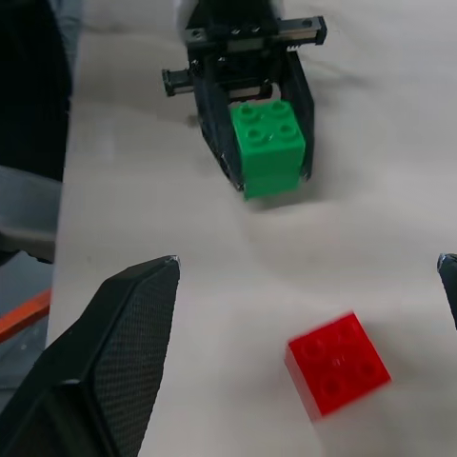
What's the actual width across the green cube at (271, 142)? In inches, please.
1.3 in
How long does the green cube at (271, 142) measure from end to end? In inches, please.
1.9 in
